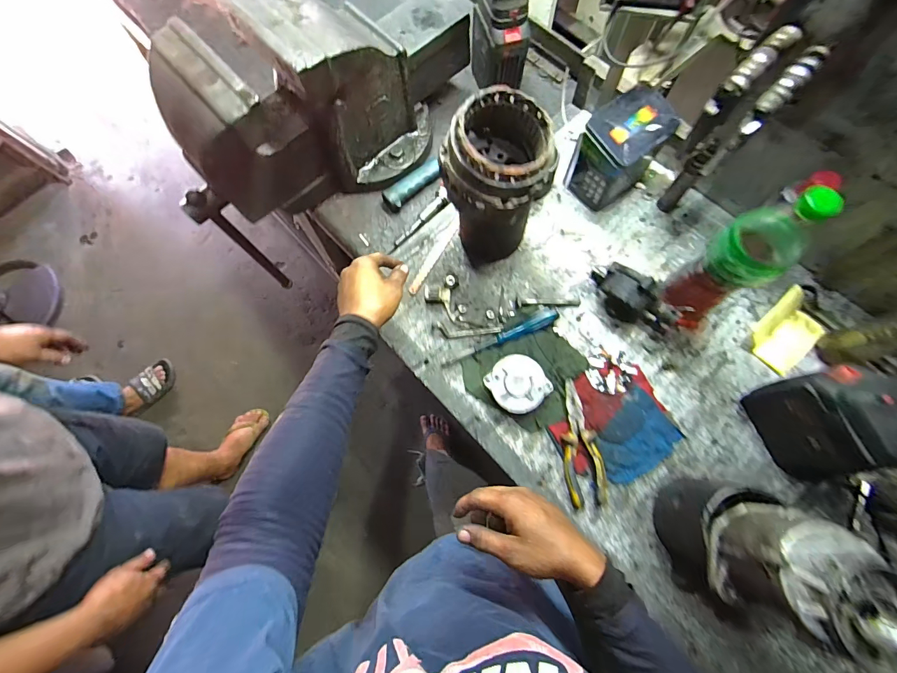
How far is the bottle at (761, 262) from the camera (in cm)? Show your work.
Opposite edges: (666, 306), (840, 194)
Actual span across the view ~ 26.3 cm
Span in pixels = sqrt((840 - 666)**2 + (306 - 194)**2) = 207 px
Focal length ~ 380 px
Distance from the camera = focal length * actual span / span in pixels = 380 * 26.3 / 207 = 48.3 cm
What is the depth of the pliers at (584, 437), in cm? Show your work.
Opposite edges: (572, 381), (595, 504)
Actual span across the view ~ 18.2 cm
Span in pixels = sqrt((595 - 572)**2 + (504 - 381)**2) = 125 px
Distance from the camera = focal length * actual span / span in pixels = 380 * 18.2 / 125 = 55.3 cm
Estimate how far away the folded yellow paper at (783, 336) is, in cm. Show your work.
Opposite edges: (811, 292), (752, 354)
Actual span across the view ~ 12.9 cm
Span in pixels = sqrt((811 - 752)**2 + (354 - 292)**2) = 86 px
Distance from the camera = focal length * actual span / span in pixels = 380 * 12.9 / 86 = 57.0 cm
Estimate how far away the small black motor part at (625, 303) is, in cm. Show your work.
Opposite edges: (591, 279), (670, 314)
Actual span across the view ~ 13.1 cm
Span in pixels = sqrt((670 - 591)**2 + (314 - 279)**2) = 86 px
Distance from the camera = focal length * actual span / span in pixels = 380 * 13.1 / 86 = 57.9 cm
